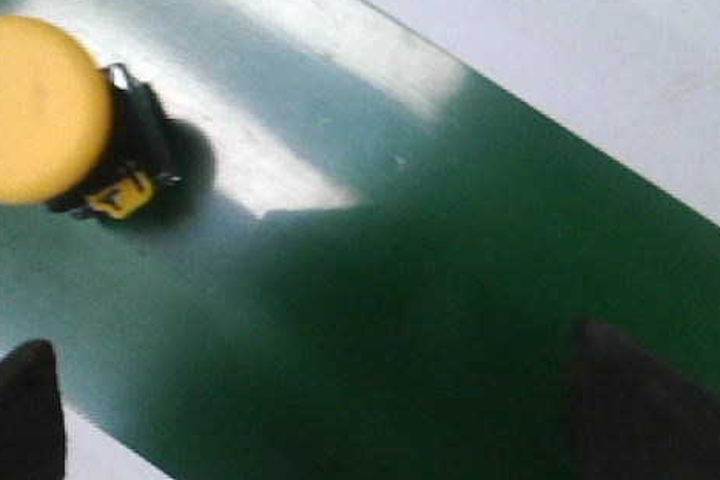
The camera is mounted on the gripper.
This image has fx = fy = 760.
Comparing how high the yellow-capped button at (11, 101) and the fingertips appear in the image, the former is higher.
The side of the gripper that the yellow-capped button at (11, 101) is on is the left.
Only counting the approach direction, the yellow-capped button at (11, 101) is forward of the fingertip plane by 0.041 metres.
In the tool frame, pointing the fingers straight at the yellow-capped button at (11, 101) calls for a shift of 0.059 metres left and 0.035 metres up.
